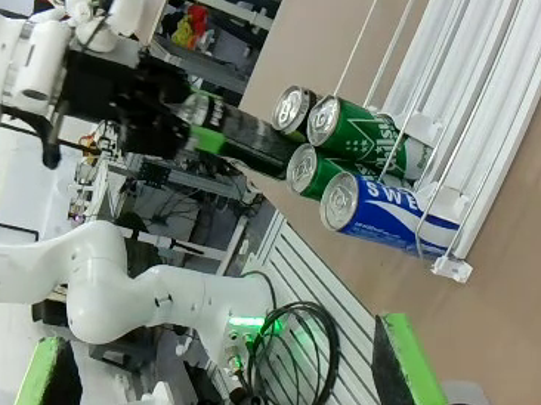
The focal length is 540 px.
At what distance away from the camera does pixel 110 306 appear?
2.804 feet

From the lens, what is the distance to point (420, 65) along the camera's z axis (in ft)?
2.005

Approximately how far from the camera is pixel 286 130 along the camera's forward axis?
571mm

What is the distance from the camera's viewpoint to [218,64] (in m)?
2.958

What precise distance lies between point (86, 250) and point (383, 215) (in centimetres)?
61.1

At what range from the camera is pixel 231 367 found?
3.339ft

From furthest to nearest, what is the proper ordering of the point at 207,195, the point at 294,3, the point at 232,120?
the point at 207,195 → the point at 294,3 → the point at 232,120

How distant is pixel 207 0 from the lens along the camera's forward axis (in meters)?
2.366

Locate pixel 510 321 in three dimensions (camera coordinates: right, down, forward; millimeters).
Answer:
(211, 104, 433)

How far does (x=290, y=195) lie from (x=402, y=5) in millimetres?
327

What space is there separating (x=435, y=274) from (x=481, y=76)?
8.25 inches

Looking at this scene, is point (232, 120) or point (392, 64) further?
point (392, 64)

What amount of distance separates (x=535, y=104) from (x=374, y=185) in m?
0.177

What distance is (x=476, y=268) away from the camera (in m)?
0.482

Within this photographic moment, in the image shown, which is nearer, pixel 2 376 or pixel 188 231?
pixel 2 376

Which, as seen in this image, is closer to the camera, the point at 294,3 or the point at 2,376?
the point at 294,3

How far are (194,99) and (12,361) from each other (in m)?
2.952

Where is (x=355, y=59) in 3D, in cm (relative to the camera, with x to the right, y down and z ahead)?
(12.3, -20.5, 75.0)

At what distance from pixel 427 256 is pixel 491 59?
0.705 ft

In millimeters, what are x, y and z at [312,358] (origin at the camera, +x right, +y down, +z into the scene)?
(74, 268, 899)

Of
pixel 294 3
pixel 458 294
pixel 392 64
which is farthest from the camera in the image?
pixel 294 3

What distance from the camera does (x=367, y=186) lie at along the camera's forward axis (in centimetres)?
44.5

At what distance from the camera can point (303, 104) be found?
0.551m
